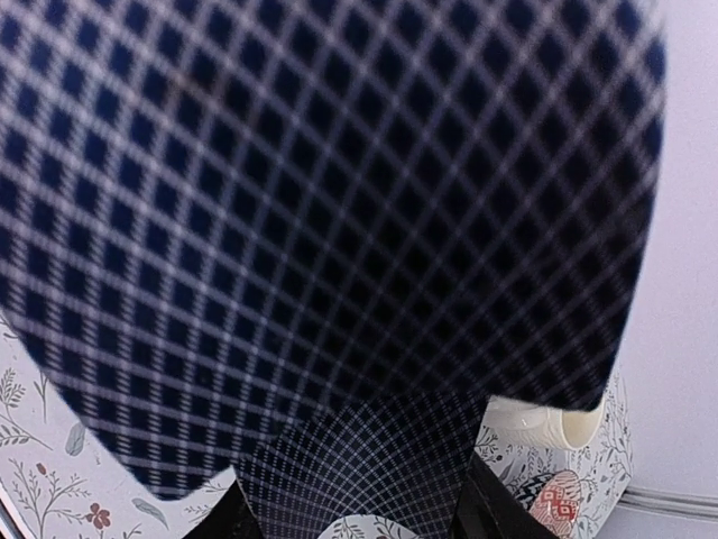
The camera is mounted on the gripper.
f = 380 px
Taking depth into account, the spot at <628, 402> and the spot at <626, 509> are 24 centimeters apart.
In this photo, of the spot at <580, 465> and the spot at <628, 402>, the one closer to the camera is the spot at <580, 465>.
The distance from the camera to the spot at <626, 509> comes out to 51 centimeters.
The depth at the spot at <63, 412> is 18 centimeters.
